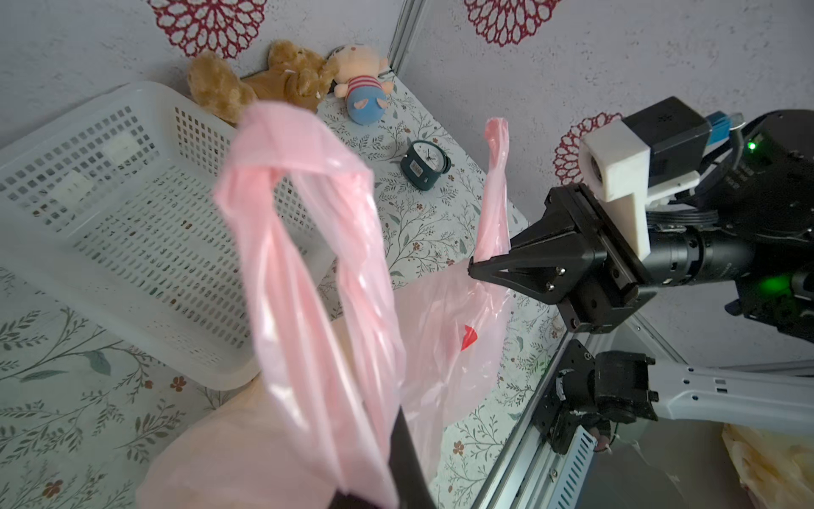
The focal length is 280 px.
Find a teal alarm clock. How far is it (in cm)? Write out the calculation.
Pixel: (425, 161)
Edges: (408, 178), (440, 147)
Size in pixels = sqrt((440 - 408)^2 + (178 - 147)^2) = 45 px
Physical size ≈ 9.5 cm
Distance from the camera = focal length * physical size / size in pixels = 280 * 9.5 / 45 = 59.1 cm
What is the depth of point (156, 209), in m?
0.423
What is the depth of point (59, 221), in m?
0.345
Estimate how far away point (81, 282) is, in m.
0.323
